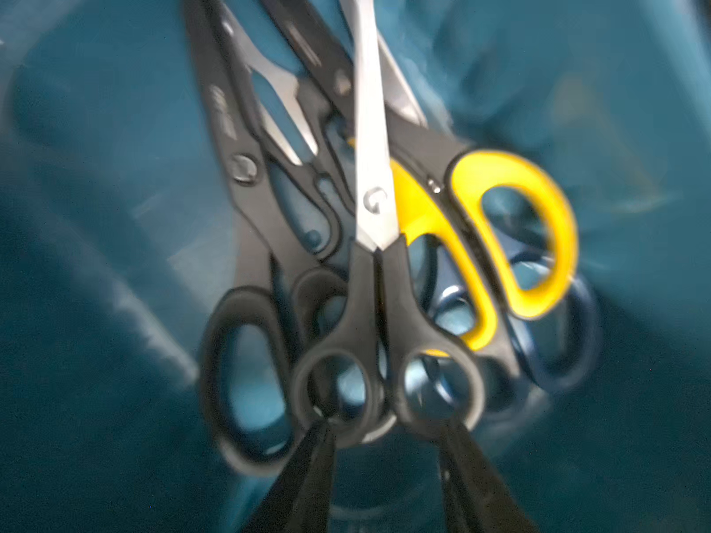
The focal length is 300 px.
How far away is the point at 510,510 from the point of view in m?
0.058

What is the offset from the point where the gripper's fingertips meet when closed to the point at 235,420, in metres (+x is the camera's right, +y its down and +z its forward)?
(-0.052, 0.002, 0.019)

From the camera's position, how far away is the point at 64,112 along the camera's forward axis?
103 millimetres

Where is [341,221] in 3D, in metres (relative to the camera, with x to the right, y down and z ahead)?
(-0.004, -0.015, 0.107)

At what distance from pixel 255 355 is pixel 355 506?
0.068 m

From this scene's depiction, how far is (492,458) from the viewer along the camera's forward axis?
0.359ft

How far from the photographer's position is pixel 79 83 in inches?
4.01

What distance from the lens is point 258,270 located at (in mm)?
108

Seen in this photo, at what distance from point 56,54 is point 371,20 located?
0.097 meters

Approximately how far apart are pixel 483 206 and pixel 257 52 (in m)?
0.088

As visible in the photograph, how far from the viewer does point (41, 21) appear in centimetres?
10.0

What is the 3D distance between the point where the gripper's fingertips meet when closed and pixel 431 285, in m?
0.048

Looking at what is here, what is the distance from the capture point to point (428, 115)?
0.324 feet

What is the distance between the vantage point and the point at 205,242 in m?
0.107

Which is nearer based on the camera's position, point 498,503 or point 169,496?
point 498,503

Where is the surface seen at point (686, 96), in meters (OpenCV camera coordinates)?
(0.057, -0.027, 0.046)

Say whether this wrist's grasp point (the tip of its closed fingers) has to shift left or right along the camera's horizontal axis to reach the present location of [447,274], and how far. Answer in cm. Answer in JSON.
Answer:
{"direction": "right", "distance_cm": 2.2}

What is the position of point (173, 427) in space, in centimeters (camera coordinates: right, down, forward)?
(-6.4, 5.4, 11.3)

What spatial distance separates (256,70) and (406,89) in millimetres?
49

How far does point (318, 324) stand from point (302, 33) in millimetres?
91

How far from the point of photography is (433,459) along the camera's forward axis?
0.115 meters

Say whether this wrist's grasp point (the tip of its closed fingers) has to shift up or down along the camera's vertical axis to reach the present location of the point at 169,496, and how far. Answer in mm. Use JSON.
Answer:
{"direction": "down", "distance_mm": 22}

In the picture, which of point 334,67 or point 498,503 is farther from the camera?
point 334,67

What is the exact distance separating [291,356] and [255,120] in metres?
0.076
